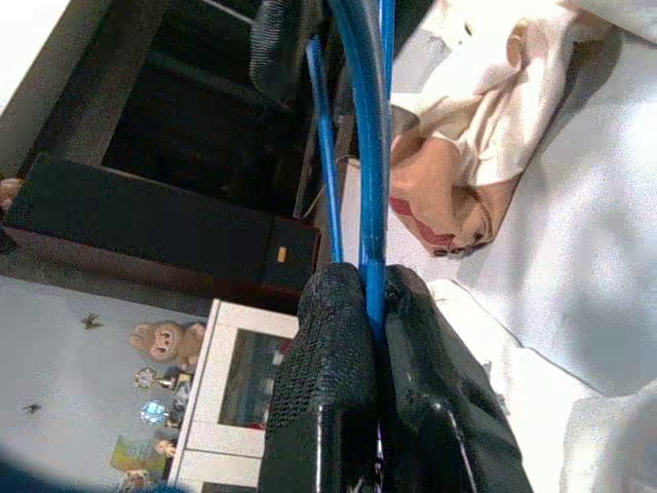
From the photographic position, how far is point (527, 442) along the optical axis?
219 millimetres

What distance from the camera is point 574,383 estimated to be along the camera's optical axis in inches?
7.87

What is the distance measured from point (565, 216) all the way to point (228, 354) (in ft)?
3.364

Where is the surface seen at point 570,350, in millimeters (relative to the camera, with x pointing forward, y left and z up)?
(213, -122, -54)

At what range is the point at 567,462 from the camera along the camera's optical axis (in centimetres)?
17.4

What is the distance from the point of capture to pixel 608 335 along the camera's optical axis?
194 millimetres

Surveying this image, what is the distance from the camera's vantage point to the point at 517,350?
24.5 cm

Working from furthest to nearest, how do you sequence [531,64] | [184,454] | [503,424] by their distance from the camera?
[184,454], [531,64], [503,424]

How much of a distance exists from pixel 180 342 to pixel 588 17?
139.1 cm

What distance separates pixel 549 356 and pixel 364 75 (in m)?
0.214

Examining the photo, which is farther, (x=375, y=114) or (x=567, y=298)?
(x=567, y=298)

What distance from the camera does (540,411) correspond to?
0.707 ft

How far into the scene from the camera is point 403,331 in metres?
0.069

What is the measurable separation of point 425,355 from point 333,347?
0.014 meters

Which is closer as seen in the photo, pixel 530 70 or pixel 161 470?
pixel 530 70

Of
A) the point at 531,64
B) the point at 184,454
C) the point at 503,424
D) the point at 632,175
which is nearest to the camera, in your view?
the point at 503,424

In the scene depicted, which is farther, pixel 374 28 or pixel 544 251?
pixel 544 251

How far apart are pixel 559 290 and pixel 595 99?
0.112 metres

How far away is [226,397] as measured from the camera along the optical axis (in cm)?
109.7

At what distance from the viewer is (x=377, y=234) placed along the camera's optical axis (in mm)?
75

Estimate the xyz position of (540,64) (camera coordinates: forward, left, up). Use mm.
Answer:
(276, -138, 120)

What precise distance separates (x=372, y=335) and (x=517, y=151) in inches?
10.12

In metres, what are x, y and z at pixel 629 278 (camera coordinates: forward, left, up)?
(0.191, -0.137, -0.016)
